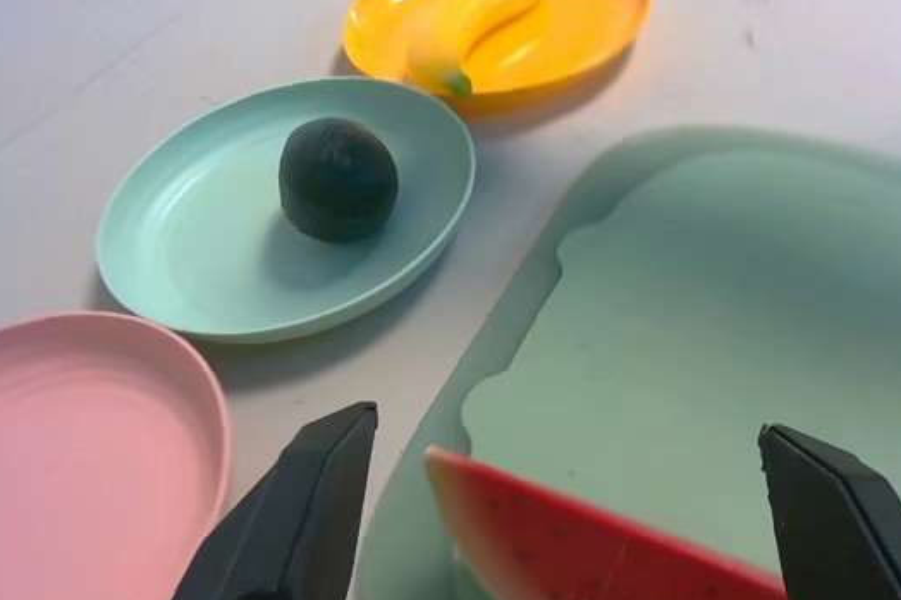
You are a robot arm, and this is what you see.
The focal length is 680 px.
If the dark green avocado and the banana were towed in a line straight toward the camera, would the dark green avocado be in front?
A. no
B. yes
B
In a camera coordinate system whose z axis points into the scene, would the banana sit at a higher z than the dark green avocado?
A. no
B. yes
B
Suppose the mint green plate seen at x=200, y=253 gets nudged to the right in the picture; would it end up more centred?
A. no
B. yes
B
